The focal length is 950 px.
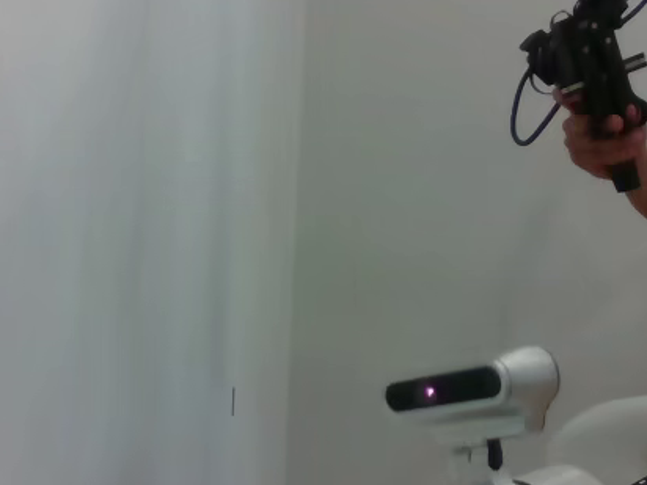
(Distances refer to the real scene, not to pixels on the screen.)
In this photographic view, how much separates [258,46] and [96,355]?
0.694m

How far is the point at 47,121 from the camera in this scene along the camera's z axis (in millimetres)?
829

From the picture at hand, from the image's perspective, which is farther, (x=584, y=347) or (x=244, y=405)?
(x=584, y=347)

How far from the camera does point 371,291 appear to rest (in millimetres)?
1790

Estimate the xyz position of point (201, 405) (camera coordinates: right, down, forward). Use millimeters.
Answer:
(-164, 222, 1277)

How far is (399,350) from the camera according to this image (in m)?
1.777

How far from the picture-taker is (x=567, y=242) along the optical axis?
175.7 centimetres

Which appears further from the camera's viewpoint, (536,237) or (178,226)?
(536,237)

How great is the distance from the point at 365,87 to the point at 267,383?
59.1 cm

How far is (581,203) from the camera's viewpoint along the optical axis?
5.771 feet

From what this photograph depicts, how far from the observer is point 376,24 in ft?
5.985

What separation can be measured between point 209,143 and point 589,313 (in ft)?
2.708

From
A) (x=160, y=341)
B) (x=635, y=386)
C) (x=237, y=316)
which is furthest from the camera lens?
(x=635, y=386)

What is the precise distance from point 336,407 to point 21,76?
3.694 ft

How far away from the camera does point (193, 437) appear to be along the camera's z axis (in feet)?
4.108

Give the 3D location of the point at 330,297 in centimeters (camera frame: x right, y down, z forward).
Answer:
(1.4, 10.3, 179.8)

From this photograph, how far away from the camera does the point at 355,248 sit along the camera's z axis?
179.9cm

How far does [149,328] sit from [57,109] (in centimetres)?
32.0

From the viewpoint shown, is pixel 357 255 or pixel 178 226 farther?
pixel 357 255

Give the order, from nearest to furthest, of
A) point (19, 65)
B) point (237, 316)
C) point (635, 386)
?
point (19, 65), point (237, 316), point (635, 386)

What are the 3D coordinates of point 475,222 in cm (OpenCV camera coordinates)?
(27.5, -3.6, 177.8)

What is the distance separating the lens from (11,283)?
0.777m

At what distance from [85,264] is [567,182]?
108.8 cm
